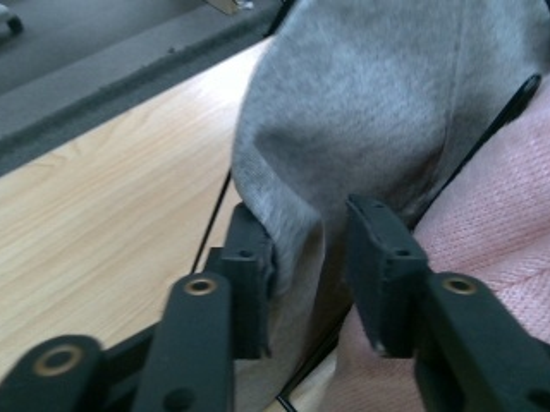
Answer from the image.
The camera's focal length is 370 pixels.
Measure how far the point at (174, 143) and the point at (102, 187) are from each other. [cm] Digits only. 7.2
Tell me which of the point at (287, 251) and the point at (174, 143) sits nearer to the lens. point at (287, 251)
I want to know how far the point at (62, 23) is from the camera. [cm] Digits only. 146.7
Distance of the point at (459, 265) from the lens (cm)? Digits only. 10.5
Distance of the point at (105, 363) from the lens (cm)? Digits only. 6.2
